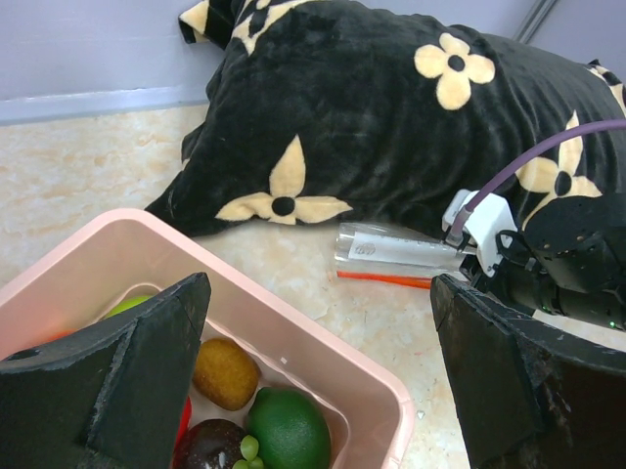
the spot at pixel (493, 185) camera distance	34 centimeters.
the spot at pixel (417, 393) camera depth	43 centimeters.
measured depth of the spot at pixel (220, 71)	49 centimeters.
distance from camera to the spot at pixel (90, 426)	7 centimeters.
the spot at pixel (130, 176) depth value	50 centimeters.
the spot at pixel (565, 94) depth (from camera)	48 centimeters.
